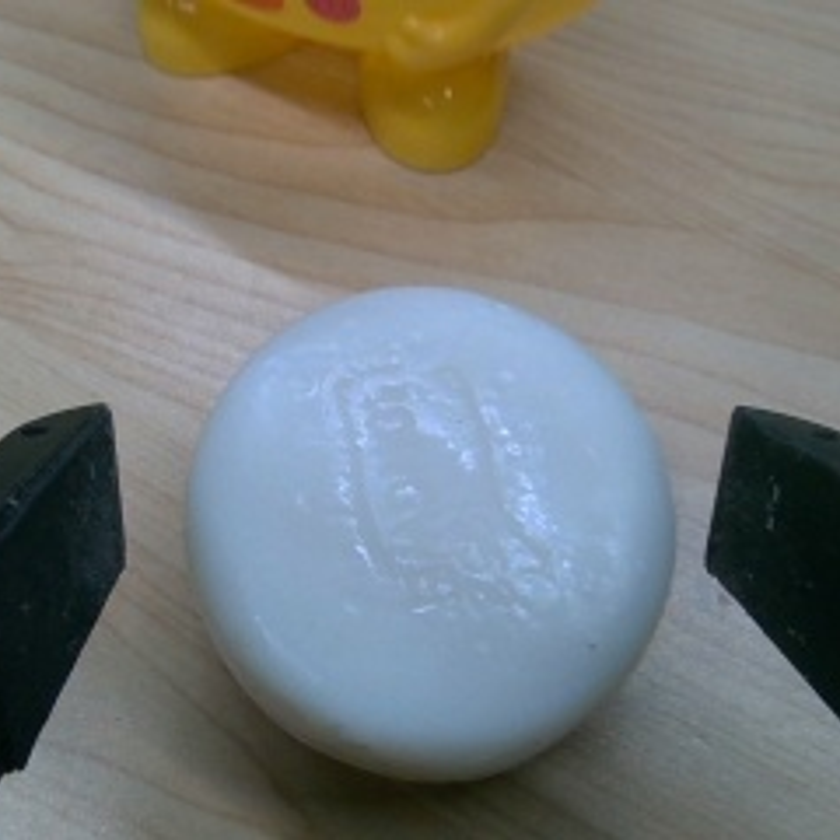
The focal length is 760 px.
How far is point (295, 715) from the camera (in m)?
0.090
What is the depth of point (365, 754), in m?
0.088
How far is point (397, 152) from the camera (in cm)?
16.3
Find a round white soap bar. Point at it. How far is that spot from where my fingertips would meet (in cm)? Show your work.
Where the fingertips would meet: at (412, 464), depth: about 11.2 cm
Round white soap bar: at (432, 509), depth: about 9.4 cm
Forward = object depth - fingertip depth = 9.4 - 11.2 = -1.8 cm
Right of the fingertips: about 0.1 cm
Down from the fingertips: about 0.5 cm
Straight-line distance = sqrt(forward^2 + right^2 + down^2) = sqrt((-1.8)^2 + 0.1^2 + 0.5^2) = 1.9 cm
